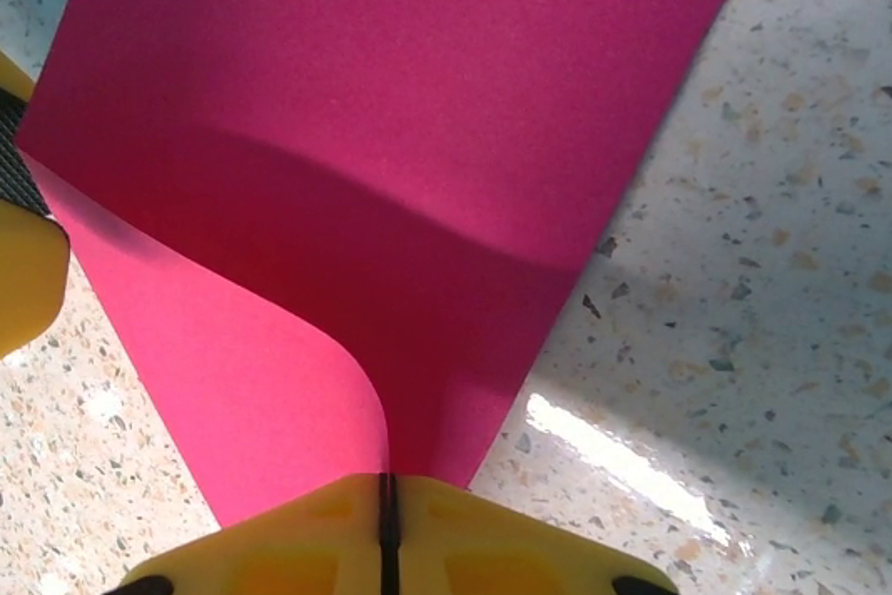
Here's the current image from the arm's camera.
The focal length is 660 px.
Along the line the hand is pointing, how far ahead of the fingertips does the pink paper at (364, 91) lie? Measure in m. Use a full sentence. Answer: The approach-axis offset between the TCP and the pink paper at (364, 91) is 0.043 m.
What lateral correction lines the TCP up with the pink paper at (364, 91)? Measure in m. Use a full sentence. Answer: The TCP must translate sideways to align with the pink paper at (364, 91), by 0.004 m to the left.
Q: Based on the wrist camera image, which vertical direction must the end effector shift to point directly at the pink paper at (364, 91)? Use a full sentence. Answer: In the camera picture, the vertical way to aim at the pink paper at (364, 91) is up.
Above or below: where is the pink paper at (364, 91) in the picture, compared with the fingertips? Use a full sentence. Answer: The pink paper at (364, 91) appears above the fingertips in the picture.
